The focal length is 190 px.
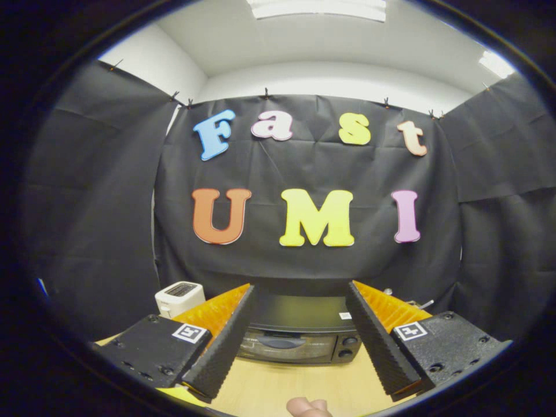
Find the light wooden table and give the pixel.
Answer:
[280, 384]

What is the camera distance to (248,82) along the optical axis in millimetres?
1150

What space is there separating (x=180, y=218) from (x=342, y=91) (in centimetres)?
135.4

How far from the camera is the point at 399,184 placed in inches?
32.27

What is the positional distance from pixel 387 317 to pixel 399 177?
98.0 centimetres

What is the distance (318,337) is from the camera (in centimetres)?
30.9

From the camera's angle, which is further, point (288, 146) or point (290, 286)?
point (288, 146)

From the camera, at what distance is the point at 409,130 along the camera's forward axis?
873 millimetres

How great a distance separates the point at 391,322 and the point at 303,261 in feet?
2.46

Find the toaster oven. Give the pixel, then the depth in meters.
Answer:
[296,336], 0.318 meters

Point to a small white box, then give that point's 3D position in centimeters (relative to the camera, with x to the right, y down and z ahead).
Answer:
[178, 297], at (-34.5, 33.2, 50.2)

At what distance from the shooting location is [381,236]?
0.77 metres

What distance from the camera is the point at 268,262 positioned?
0.80 meters

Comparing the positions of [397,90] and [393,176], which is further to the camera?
[397,90]

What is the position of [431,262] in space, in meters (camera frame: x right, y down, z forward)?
(0.799, 0.320, 0.713)

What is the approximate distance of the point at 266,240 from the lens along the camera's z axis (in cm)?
82.9

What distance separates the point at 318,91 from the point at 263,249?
1187 millimetres

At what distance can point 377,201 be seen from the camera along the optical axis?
826 mm

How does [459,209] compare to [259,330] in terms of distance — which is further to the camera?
[459,209]

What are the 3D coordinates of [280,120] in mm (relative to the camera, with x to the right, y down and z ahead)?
(0, -572, 971)
